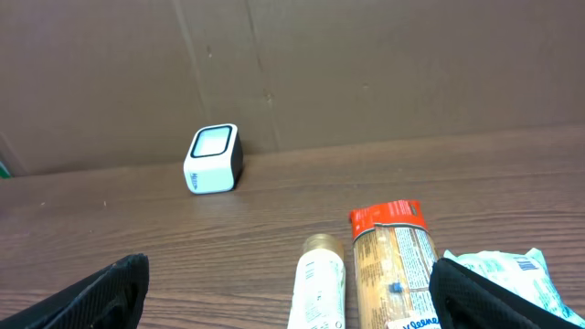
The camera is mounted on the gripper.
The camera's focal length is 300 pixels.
For grasp planning: is the width of the white barcode scanner more than 5.5 centimeters? Return JSON. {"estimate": true}
Which way does the teal packet need to move relative to the camera to reach the white barcode scanner, farther or closer? Return JSON. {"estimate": "farther"}
Against the white barcode scanner as a reference, what is the depth of the gold cap seen at (324, 244) relative to the camera? Answer farther or closer. Return JSON. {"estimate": "closer"}
Left or right: which way does the white barcode scanner travel to reach the gold cap seen at (324, 244) in this shot? Return JSON. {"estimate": "right"}
Take the gold cap seen at (324, 244) as the reference point: in the frame, is the white barcode scanner up or down from it? Return JSON. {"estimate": "up"}
Does the teal packet appear to the left or to the right of the white barcode scanner in the frame? Return JSON. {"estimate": "right"}
